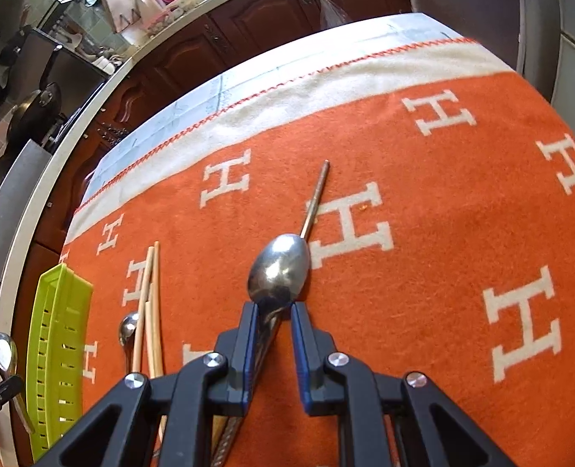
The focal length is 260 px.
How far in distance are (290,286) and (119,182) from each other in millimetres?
317

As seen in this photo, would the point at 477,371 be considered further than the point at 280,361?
No

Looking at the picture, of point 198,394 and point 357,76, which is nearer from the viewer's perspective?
point 198,394

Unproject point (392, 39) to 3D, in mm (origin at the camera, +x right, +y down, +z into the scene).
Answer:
(125, -227, 221)

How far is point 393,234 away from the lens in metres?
0.127

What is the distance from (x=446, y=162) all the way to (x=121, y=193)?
349 mm

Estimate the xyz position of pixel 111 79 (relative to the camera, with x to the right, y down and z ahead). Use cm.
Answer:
(-57.3, -52.3, 60.2)

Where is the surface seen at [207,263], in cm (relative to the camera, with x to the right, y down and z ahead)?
(-5.4, 2.0, 16.9)

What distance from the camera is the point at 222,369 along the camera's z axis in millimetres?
74

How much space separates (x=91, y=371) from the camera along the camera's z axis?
0.574 ft

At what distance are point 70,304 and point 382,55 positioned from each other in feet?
1.349

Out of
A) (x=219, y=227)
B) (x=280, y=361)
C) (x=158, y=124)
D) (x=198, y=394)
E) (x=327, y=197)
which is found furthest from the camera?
(x=158, y=124)

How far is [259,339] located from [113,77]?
3.105 ft

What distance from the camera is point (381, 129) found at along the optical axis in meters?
0.161

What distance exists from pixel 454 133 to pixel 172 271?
22.4 cm

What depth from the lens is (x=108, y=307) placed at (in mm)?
200

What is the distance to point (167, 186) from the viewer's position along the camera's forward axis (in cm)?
23.6

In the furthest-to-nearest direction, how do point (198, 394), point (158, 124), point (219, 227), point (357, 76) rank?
1. point (158, 124)
2. point (357, 76)
3. point (219, 227)
4. point (198, 394)

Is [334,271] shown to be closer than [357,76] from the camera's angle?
Yes

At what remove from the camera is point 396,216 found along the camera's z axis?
5.16 inches

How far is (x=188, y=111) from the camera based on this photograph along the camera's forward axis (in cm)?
31.6

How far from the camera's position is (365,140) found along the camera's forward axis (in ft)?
0.535

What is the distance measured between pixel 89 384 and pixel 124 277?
0.123 metres
